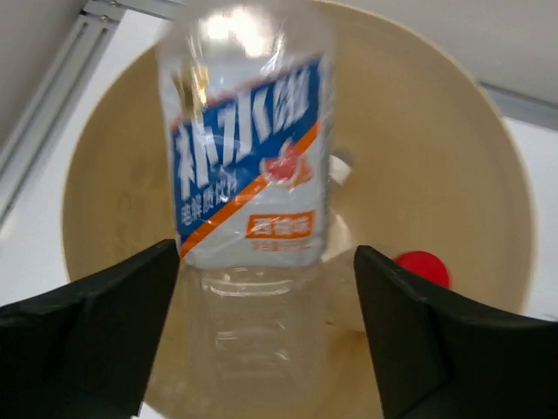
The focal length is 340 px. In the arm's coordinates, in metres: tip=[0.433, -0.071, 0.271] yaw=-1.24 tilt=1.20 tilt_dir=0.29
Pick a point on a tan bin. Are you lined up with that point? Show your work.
Tan bin: pixel (437, 185)
Going straight down, the gripper lands at: (253, 296)
Offset right in the picture ≈ 0.123 m
Offset up in the picture ≈ 0.062 m
Picture right, in the arm's axes = (cos(yaw), sin(yaw)) = (cos(-1.24), sin(-1.24)) = (0.325, -0.946)
Picture up, in the arm's axes = (-sin(yaw), cos(yaw)) = (0.946, 0.325)
Move = offset right × picture right + offset up × picture up = 0.123 × (0.325, -0.946) + 0.062 × (0.946, 0.325) = (0.099, -0.096) m
Goal = tip + move = (0.433, -0.071) + (0.099, -0.096) = (0.532, -0.167) m
Distance to move = √(0.099² + (-0.096)²) = 0.138 m
Lined up (within 0.02 m)? 0.138 ≥ 0.02, so no
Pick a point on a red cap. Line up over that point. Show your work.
Red cap: pixel (423, 264)
Going straight down, the gripper lands at: (253, 296)
Offset right in the picture ≈ 0.084 m
Offset up in the picture ≈ 0.000 m
Picture right, in the arm's axes = (cos(yaw), sin(yaw)) = (cos(-1.24), sin(-1.24)) = (0.325, -0.946)
Picture up, in the arm's axes = (-sin(yaw), cos(yaw)) = (0.946, 0.325)
Move = offset right × picture right + offset up × picture up = 0.084 × (0.325, -0.946) + 0.000 × (0.946, 0.325) = (0.027, -0.079) m
Goal = tip + move = (0.433, -0.071) + (0.027, -0.079) = (0.460, -0.150) m
Distance to move = √(0.027² + (-0.079)²) = 0.083 m
Lined up before moving (within 0.02 m)? 0.083 ≥ 0.02, so no
